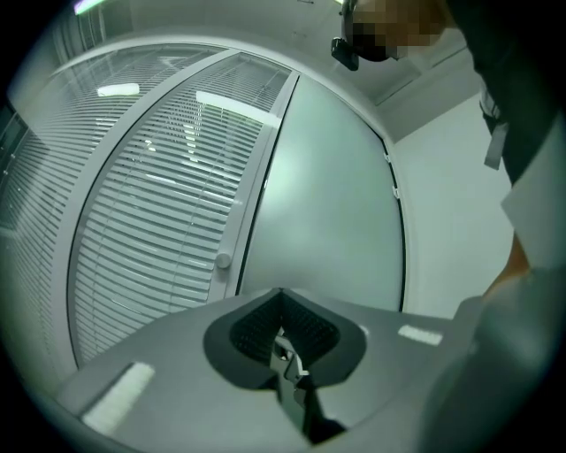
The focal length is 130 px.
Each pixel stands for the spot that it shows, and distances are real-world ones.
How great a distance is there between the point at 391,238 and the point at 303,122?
700 mm

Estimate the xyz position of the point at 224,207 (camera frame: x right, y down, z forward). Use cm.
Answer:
(-13.3, -3.9, 28.8)

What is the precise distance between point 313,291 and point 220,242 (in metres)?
0.275

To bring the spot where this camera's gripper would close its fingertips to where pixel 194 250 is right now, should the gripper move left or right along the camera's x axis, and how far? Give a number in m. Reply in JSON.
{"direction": "left", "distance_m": 0.191}

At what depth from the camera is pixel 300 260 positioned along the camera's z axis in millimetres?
351

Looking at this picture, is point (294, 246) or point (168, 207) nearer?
point (168, 207)

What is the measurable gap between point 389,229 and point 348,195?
1.098ft

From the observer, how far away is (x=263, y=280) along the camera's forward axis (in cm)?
30.2

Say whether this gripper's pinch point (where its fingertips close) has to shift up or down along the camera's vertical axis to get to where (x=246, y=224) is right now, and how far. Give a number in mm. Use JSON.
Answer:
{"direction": "up", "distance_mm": 55}

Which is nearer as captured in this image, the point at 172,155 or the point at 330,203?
the point at 172,155

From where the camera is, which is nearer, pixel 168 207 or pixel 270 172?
pixel 168 207

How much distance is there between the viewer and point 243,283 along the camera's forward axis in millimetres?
281

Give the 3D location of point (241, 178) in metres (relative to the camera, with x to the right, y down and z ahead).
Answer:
(-0.102, -0.117, 0.318)

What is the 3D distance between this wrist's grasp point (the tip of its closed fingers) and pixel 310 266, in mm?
267

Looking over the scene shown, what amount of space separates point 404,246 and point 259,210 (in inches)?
32.12

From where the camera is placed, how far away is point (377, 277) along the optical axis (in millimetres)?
474

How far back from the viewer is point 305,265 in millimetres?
353

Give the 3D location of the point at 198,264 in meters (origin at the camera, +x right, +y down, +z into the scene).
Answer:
(-0.173, 0.081, 0.244)

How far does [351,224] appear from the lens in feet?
1.517

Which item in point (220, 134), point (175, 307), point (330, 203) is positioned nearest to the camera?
point (175, 307)

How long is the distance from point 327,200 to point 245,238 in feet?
0.978

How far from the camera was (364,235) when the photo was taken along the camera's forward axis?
48.4 cm

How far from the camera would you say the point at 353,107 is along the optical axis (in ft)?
2.608

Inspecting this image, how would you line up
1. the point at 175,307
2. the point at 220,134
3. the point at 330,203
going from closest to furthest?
1. the point at 175,307
2. the point at 220,134
3. the point at 330,203

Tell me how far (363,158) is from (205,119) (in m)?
0.740

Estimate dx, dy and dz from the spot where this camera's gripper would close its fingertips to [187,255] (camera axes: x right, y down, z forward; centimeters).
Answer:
(-20.2, 0.9, 12.8)

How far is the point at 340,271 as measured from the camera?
39.7cm
